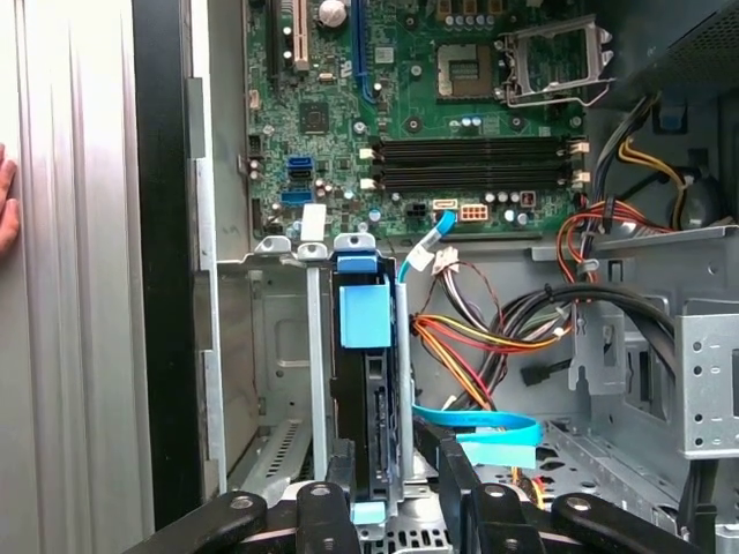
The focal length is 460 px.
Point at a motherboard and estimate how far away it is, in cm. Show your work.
Location: (394, 118)
Opposite edges: (248, 119), (582, 119)
Size in pixels = 582 − 248 = 334 px
Actual size ≈ 24.0 cm
Depth = focal length × actual size / size in pixels = 460 × 24.0 / 334 = 33.1 cm
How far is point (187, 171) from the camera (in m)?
0.17
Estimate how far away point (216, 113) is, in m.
0.27
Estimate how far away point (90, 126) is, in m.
0.34
